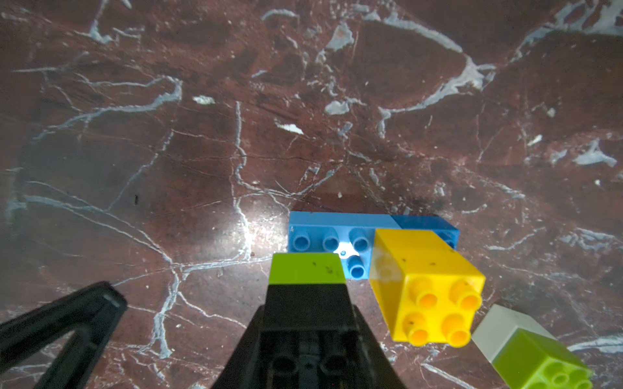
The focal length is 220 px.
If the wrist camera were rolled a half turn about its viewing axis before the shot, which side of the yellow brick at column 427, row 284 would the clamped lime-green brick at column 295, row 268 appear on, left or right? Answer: right
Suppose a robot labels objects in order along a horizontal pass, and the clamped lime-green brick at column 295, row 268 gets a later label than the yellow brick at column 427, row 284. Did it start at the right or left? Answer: right
